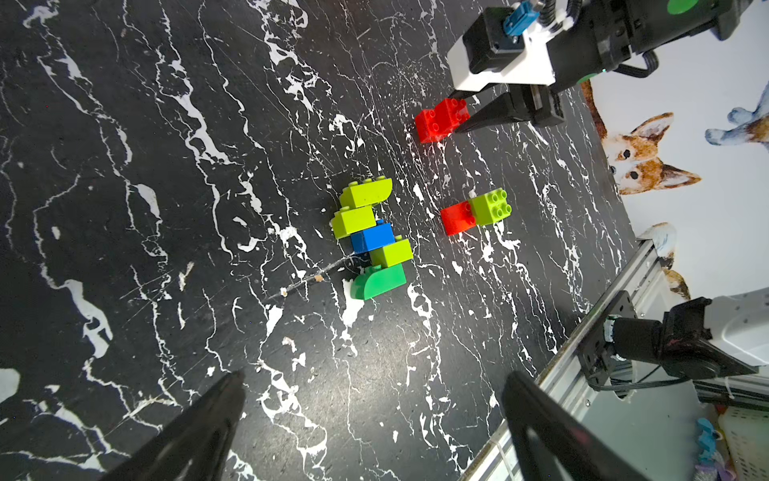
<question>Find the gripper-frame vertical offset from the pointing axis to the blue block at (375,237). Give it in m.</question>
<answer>The gripper's vertical error to the blue block at (375,237), expressed in its own frame, is 0.026 m down.</answer>
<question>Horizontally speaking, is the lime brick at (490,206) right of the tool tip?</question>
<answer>yes</answer>
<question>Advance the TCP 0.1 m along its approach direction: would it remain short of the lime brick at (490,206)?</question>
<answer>yes</answer>
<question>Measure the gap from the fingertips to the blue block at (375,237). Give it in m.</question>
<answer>Measured at the fingertips, my distance to the blue block at (375,237) is 0.160 m.</answer>
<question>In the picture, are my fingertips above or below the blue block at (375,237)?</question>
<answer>In the picture, the fingertips are below the blue block at (375,237).</answer>
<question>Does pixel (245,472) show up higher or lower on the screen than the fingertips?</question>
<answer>In the picture, pixel (245,472) appears lower than the fingertips.</answer>
